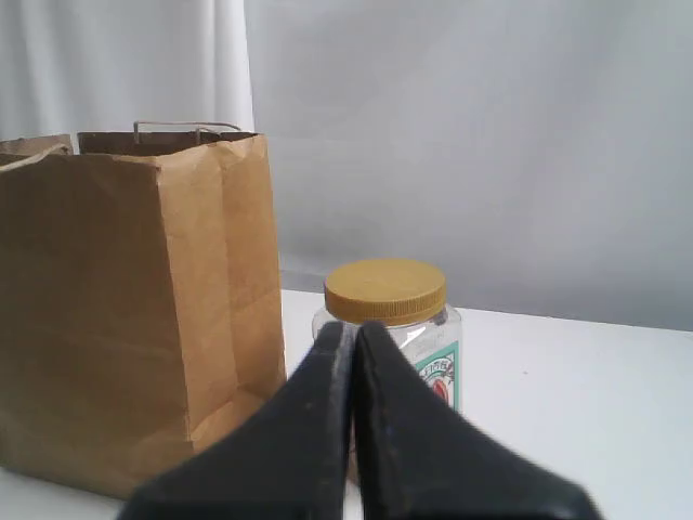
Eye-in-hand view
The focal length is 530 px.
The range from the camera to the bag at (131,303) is 35.6 cm.
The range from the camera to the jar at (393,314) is 36.3 cm.
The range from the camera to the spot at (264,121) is 90.0 cm.
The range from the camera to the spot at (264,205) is 44.3 cm.
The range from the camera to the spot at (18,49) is 98.2 cm.
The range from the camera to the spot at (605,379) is 55.3 cm.
